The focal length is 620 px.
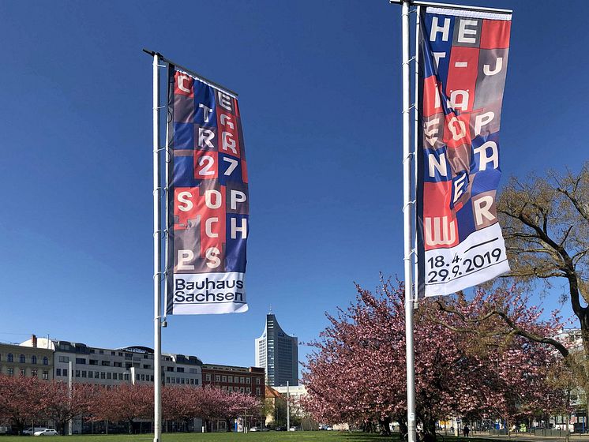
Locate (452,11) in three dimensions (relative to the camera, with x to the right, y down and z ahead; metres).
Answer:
(3.61, -4.78, 14.16)

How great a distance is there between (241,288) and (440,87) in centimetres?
716

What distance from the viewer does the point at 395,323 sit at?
2950 centimetres

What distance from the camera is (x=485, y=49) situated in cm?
1383

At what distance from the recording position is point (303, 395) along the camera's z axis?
5441 cm

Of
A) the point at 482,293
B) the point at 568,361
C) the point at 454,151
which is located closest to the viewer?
the point at 454,151

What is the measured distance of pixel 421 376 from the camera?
2766cm

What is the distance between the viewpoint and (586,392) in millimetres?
21969

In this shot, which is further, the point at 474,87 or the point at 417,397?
the point at 417,397

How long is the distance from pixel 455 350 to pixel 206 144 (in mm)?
16364

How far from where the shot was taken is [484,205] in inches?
516

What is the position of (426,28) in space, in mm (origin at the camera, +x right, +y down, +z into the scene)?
(3052, -4437, 14328)

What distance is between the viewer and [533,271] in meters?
22.8

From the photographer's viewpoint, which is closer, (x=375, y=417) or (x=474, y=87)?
(x=474, y=87)

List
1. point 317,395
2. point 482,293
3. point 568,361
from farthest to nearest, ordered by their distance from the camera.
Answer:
point 317,395, point 482,293, point 568,361

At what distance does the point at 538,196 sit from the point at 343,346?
1811cm

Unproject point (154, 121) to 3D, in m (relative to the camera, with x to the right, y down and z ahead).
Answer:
(-3.92, -2.79, 17.36)

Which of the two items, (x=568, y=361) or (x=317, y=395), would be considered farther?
(x=317, y=395)

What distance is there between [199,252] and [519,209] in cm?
1301

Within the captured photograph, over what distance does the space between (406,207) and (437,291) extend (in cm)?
222

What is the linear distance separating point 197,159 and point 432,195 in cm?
666

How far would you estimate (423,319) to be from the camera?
24.6m

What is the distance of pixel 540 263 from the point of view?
2361 cm
